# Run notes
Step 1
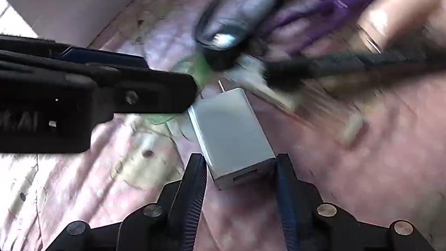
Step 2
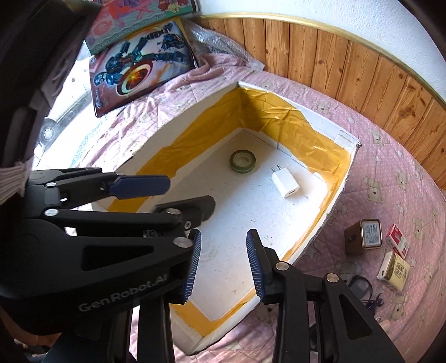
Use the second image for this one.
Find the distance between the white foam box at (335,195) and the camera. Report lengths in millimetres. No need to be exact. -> around 144 millimeters
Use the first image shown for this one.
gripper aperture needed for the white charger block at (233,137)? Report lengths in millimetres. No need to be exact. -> around 30 millimeters
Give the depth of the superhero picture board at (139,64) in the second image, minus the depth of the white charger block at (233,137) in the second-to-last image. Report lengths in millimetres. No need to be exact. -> 340 millimeters
